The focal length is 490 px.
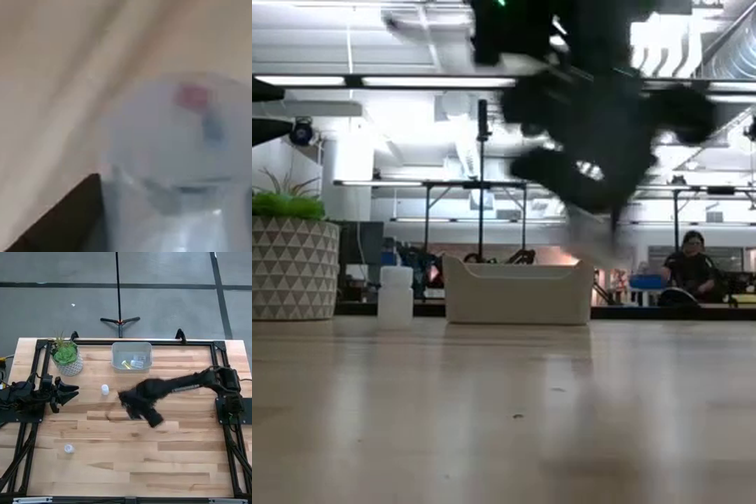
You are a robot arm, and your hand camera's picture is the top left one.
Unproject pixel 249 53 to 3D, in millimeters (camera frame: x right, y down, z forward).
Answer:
(40, -23, 156)

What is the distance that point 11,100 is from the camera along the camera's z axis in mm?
160

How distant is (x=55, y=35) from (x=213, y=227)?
0.09 m

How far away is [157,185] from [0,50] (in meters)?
0.09

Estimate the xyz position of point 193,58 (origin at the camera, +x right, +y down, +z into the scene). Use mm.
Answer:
(22, -22, 157)

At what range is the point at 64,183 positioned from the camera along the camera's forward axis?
169mm

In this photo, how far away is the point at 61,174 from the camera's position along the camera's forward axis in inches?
6.62

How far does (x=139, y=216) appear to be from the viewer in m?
0.09

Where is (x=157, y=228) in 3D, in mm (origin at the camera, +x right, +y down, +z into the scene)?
(6, 19, 92)

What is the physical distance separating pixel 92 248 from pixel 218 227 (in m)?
0.03

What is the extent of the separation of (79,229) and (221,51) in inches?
3.74

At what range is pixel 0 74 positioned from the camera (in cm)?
15.8

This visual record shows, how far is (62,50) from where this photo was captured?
15.6cm

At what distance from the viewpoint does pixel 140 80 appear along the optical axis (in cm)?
15.9

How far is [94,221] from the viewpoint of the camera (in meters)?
0.08

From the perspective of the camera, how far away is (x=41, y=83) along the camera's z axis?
0.16m
